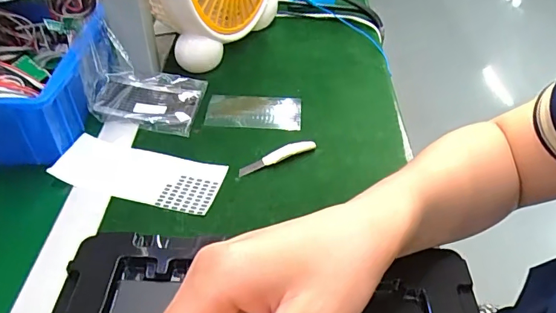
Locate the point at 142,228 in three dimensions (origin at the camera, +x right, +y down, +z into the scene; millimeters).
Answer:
(-118, 63, 393)

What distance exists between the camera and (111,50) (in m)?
0.50

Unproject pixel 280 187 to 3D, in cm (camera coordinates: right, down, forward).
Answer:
(0.2, 3.0, 43.8)

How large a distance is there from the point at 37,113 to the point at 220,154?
173 millimetres

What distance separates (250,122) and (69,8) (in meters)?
0.24

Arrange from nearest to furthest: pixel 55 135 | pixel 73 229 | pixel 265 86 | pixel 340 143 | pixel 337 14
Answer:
1. pixel 73 229
2. pixel 55 135
3. pixel 340 143
4. pixel 265 86
5. pixel 337 14

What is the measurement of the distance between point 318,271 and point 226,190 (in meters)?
0.25

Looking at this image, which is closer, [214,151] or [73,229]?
[73,229]

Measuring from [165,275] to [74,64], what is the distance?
0.26 metres

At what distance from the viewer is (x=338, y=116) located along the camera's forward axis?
521 mm

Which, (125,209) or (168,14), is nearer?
(125,209)

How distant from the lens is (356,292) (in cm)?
19.2

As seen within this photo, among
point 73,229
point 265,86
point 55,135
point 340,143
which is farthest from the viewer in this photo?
point 265,86

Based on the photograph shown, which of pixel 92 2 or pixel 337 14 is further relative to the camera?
pixel 337 14

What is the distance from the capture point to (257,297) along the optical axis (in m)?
0.18

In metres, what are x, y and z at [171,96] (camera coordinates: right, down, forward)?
(-0.123, -0.069, 0.521)

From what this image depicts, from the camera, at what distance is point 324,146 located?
0.48 m

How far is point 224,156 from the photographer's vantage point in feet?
1.52

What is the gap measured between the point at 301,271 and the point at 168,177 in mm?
282

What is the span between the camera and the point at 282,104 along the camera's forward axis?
21.27 inches

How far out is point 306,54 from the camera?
2.025 ft

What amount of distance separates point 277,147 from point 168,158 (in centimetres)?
11.3

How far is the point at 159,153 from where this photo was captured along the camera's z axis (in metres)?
0.47
